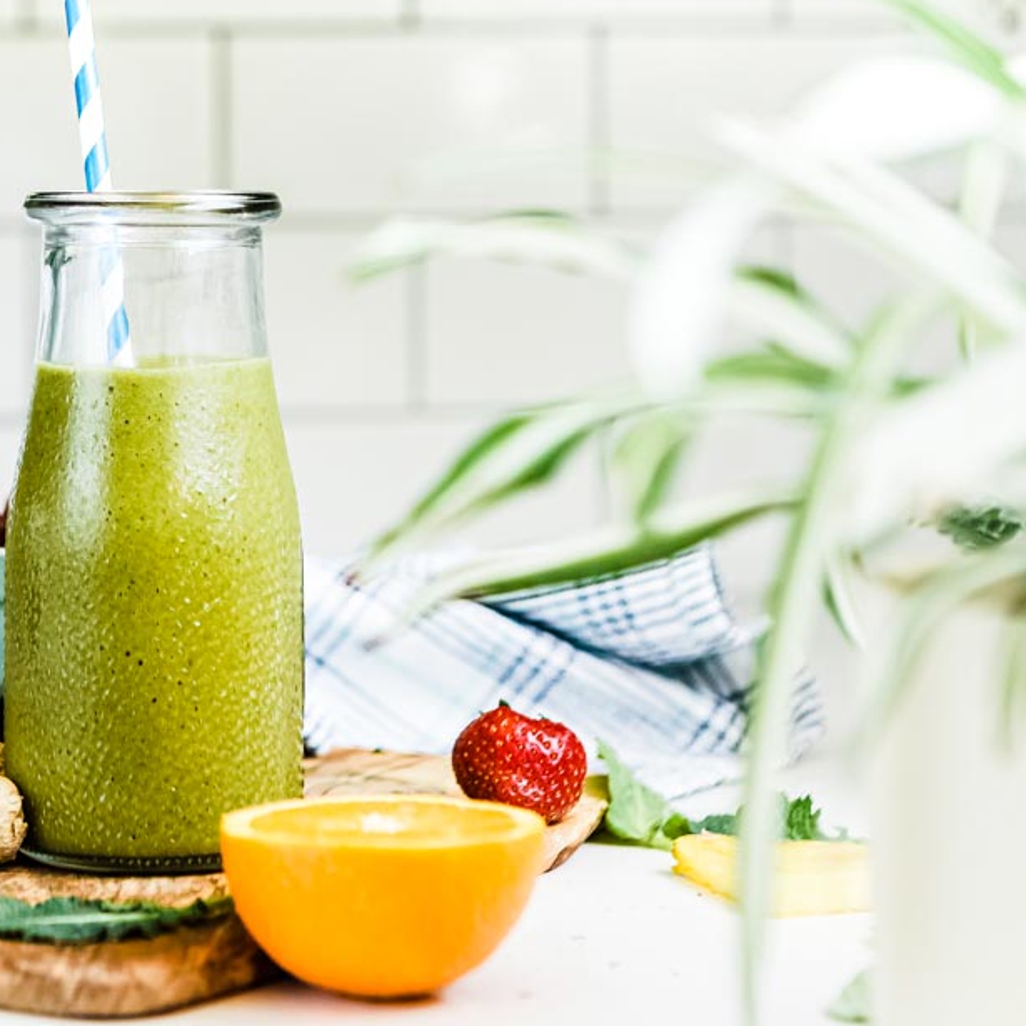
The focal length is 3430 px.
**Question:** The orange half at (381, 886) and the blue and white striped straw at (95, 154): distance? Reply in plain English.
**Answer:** The distance from the orange half at (381, 886) to the blue and white striped straw at (95, 154) is 219 mm.

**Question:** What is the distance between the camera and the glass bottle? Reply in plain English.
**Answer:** The camera sees the glass bottle at a depth of 816 mm.

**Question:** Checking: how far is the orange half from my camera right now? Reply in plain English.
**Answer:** The scene depth at the orange half is 740 mm.

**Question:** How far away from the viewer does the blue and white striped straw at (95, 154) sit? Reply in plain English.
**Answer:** In this image, the depth of the blue and white striped straw at (95, 154) is roughly 868 mm.

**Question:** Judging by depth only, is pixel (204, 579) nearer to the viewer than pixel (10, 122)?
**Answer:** yes

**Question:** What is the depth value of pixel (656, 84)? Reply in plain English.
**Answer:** The image puts pixel (656, 84) at a depth of 1244 mm.

